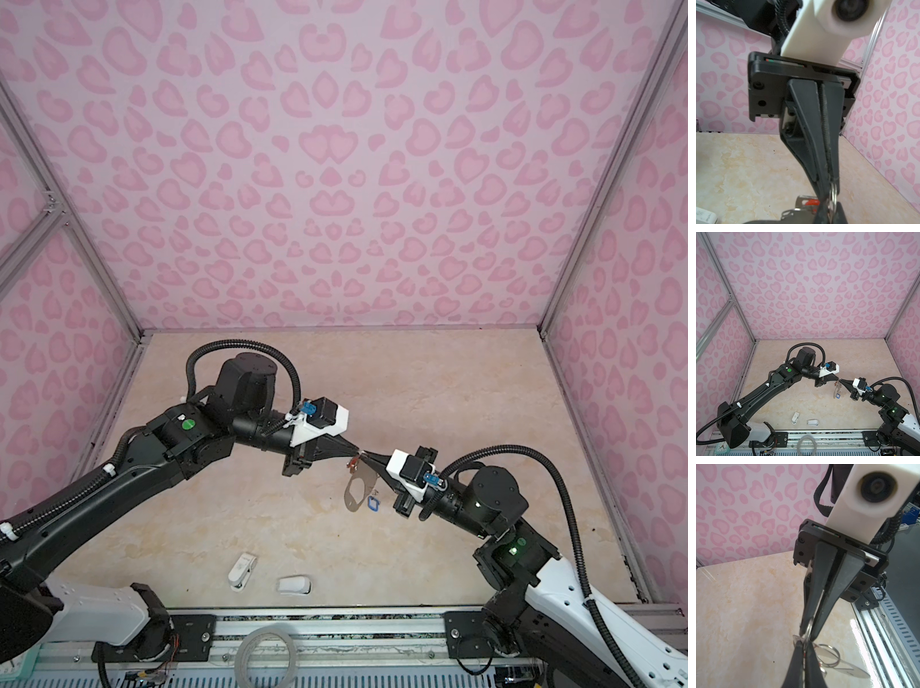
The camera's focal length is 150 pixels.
<question>Is the red-orange-tagged key @ (811, 202) leftward or rightward of the gripper? Tell me briefly.</question>
<answer>Looks like left.</answer>
